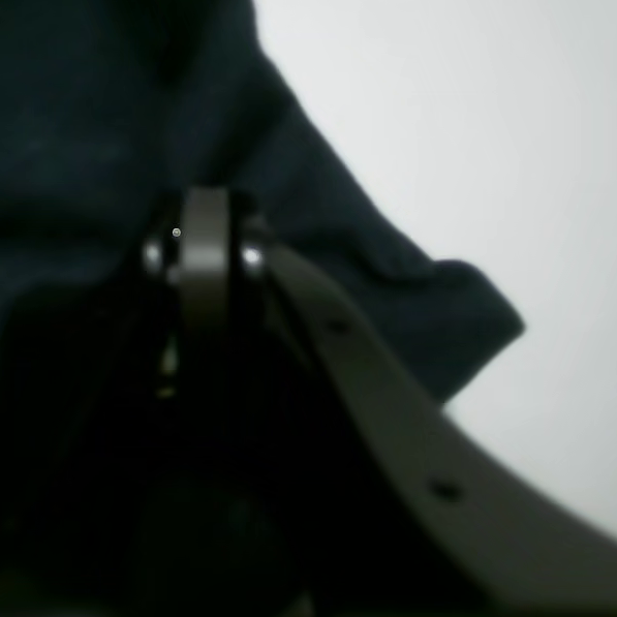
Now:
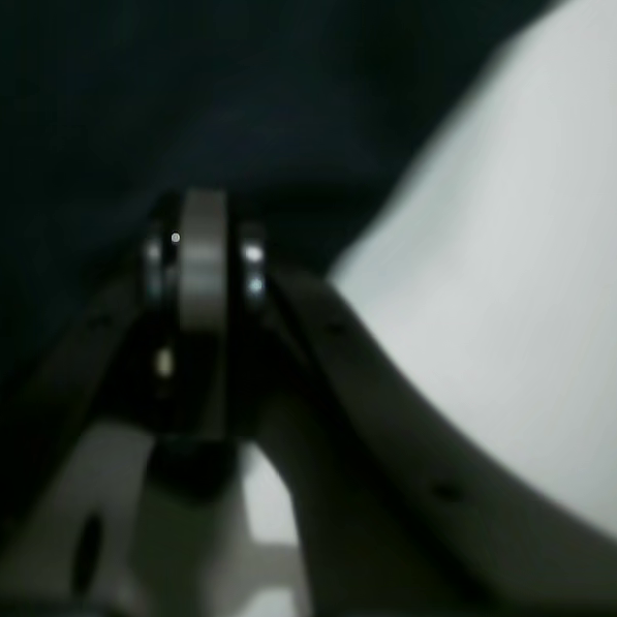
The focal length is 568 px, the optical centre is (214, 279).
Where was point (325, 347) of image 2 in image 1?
on the gripper
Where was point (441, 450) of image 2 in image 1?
on the gripper
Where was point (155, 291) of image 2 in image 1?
on the gripper
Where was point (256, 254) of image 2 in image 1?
on the gripper
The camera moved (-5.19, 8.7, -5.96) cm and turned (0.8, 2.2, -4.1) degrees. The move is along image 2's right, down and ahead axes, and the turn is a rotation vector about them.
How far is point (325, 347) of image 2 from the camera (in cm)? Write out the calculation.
Same point in image 1: it moves with the camera, so can't triangulate
Depth ≈ 7.6 cm
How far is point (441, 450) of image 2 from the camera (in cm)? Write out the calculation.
Same point in image 1: it moves with the camera, so can't triangulate
Depth ≈ 6.0 cm
